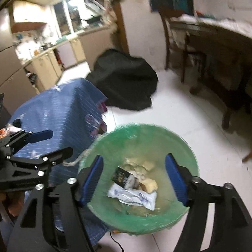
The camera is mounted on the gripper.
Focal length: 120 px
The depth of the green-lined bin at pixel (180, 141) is 23.4 cm.
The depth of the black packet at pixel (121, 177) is 30.5 cm.
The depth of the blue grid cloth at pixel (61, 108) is 35.7 cm.
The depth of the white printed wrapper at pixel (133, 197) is 27.0 cm.
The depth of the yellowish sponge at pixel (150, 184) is 28.0 cm.
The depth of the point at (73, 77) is 211.3 cm.
